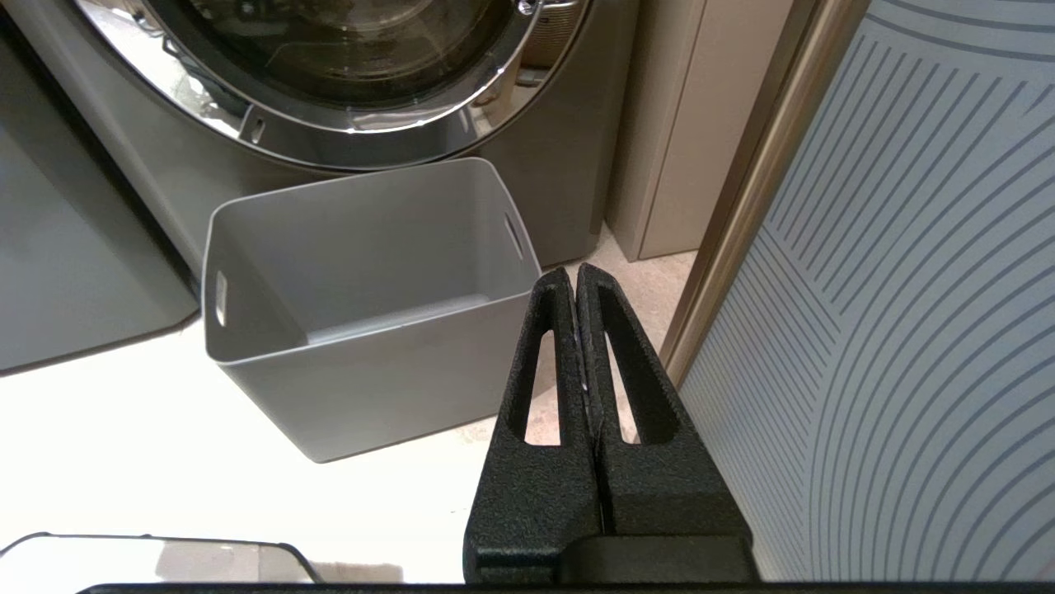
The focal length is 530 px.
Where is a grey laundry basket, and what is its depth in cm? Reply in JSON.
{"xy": [372, 273], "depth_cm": 81.6}
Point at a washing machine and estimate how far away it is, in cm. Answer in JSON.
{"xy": [243, 97], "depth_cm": 57.9}
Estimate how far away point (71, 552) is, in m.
0.451
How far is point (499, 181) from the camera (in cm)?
69.6
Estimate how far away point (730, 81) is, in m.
0.721
